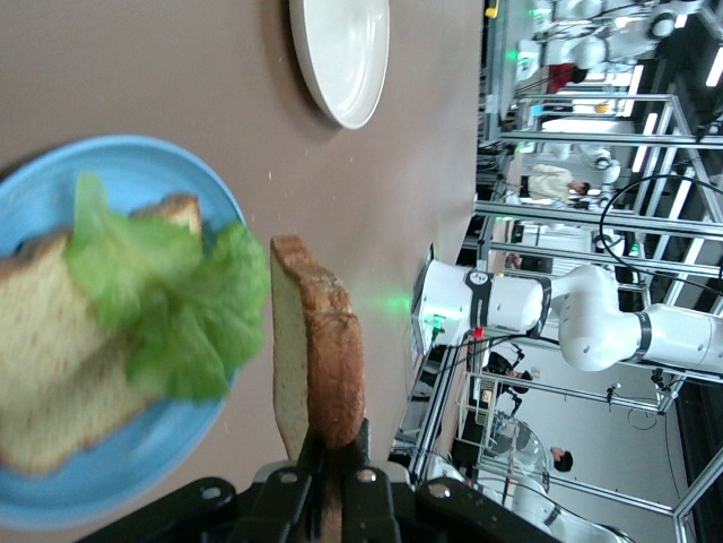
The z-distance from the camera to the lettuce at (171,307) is 252 millimeters.
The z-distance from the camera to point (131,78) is 247 millimeters.
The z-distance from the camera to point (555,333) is 1053 millimeters.
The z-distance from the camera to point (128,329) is 235 millimeters.
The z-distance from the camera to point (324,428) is 136 millimeters.
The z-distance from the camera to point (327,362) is 134 millimeters.
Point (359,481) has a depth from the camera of 115 millimeters.
